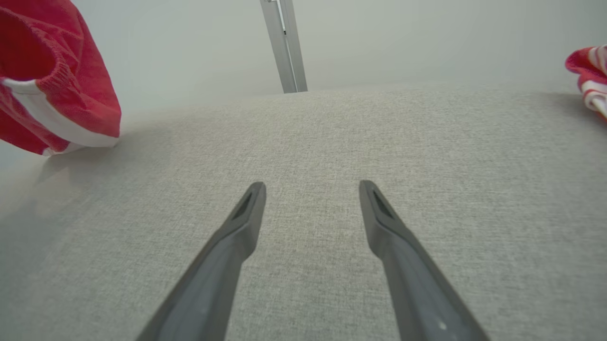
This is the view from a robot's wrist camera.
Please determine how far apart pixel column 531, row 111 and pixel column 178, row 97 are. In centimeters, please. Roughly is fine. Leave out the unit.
87
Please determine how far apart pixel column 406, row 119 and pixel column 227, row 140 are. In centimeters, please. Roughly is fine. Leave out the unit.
19
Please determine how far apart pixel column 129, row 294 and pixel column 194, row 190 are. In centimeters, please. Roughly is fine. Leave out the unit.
9
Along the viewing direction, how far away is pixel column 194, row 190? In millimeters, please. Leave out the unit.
206
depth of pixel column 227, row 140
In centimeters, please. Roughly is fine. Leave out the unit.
26
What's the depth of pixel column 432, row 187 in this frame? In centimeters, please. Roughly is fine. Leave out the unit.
16
